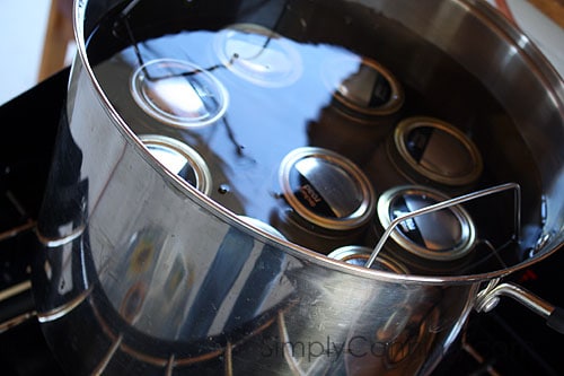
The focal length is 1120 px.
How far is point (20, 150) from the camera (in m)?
0.844
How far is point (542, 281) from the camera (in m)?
0.854
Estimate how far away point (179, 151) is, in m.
0.731
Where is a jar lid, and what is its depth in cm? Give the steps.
Pixel: (326, 189)
Edge pixels: (282, 160), (370, 217)
Apparent size = √((370 − 282)² + (217 − 160)²) = 105 px
Real size ≈ 7.1 cm
Distance = focal length × real size / apparent size = 1120 × 7.1 / 105 = 75.7 cm
